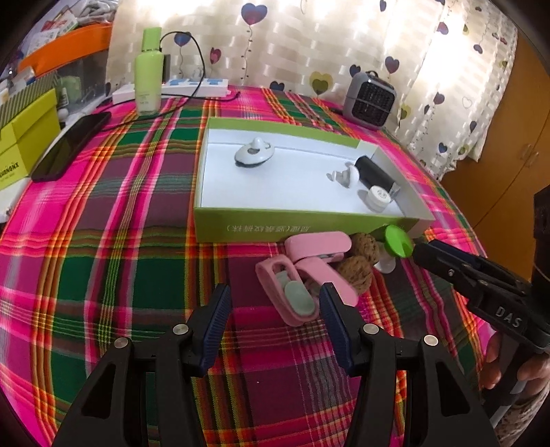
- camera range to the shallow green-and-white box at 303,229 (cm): 15
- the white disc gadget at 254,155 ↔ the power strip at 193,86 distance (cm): 27
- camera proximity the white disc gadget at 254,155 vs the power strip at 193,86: white disc gadget
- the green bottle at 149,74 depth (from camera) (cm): 21
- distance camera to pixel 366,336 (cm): 7
